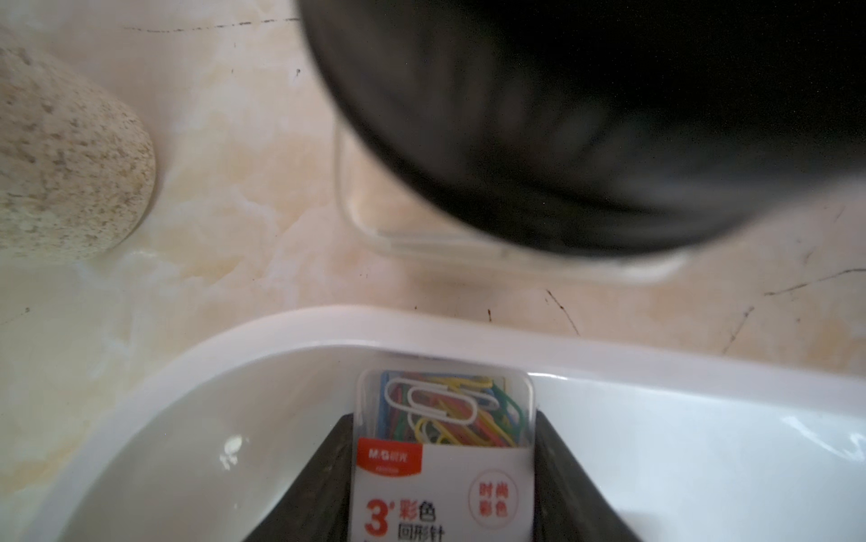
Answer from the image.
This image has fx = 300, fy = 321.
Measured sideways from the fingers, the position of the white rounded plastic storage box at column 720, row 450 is 9 cm right.
